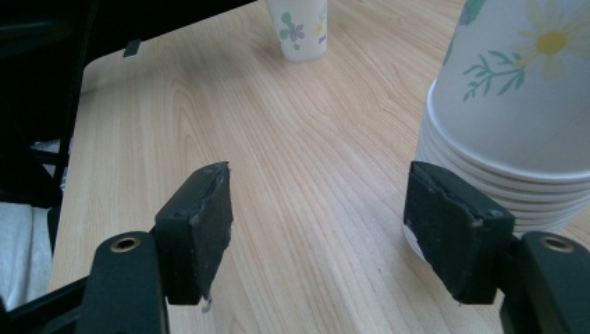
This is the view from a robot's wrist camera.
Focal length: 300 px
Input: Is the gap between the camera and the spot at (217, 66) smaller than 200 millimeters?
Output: no
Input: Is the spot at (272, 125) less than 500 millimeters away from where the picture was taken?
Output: yes
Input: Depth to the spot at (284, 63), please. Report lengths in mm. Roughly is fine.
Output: 357 millimeters
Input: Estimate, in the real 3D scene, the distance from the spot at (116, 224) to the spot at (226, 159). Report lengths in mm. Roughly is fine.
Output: 104 millimeters
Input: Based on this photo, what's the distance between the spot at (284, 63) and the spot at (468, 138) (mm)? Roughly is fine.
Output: 283 millimeters
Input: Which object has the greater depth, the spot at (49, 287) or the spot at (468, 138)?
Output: the spot at (49, 287)
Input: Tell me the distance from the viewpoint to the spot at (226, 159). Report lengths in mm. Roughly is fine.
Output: 273 millimeters
